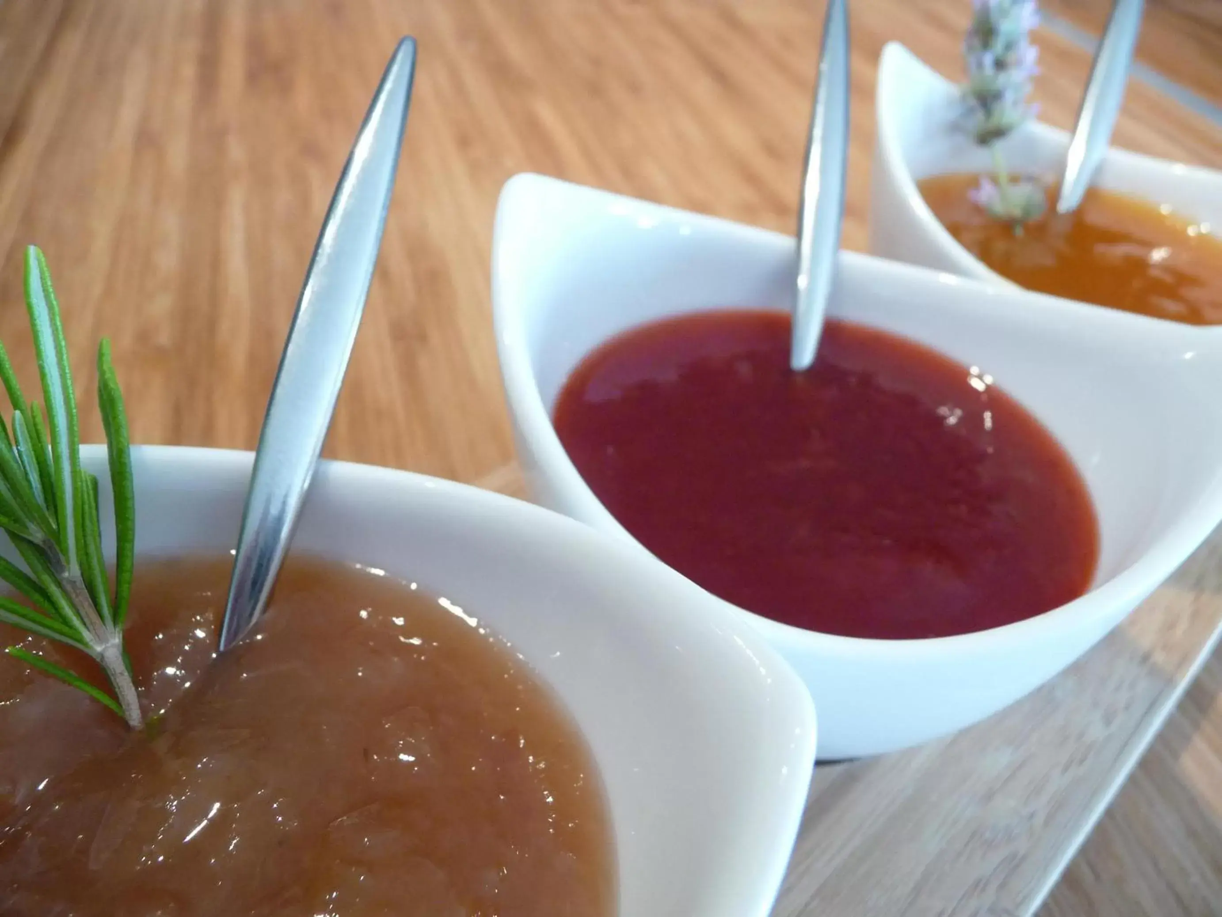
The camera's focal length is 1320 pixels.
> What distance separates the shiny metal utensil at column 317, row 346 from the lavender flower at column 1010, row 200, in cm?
13.7
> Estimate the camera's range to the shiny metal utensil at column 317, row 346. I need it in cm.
15.4
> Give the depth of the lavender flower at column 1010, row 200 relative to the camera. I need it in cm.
23.5
